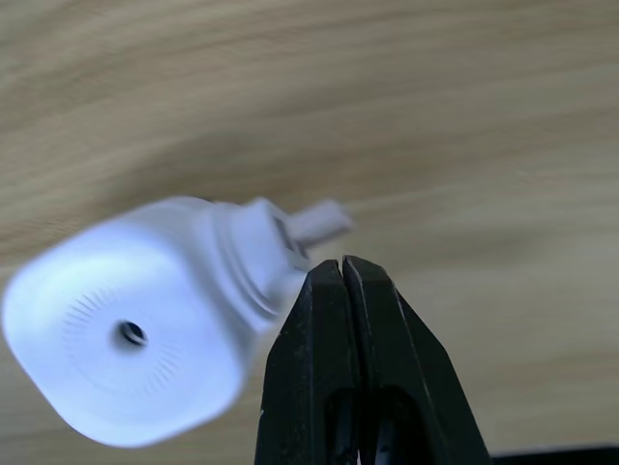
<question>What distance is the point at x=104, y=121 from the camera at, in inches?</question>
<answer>5.3</answer>
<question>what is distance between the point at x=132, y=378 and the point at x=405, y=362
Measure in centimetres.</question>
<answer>7.2</answer>
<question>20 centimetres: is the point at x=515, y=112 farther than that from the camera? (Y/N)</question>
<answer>N.</answer>
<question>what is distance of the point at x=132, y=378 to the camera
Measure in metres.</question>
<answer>0.096</answer>
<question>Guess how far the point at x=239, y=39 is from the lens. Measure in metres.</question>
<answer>0.126</answer>
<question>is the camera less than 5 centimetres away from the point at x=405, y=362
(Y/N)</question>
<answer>N.</answer>
